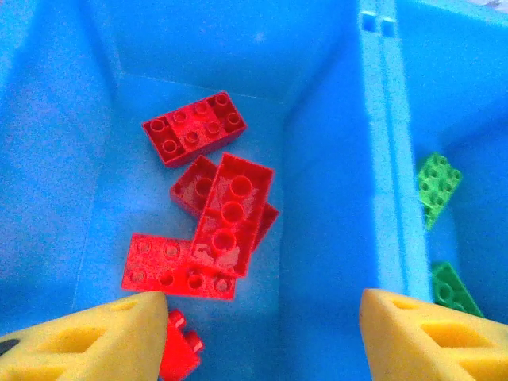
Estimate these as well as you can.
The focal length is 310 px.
### If the right side of the image is trimmed away right up to the gripper, is the red lego near (189, 192) removed?
no

### In the camera image, does the red lego near (189, 192) fail to be on the gripper's right?
yes

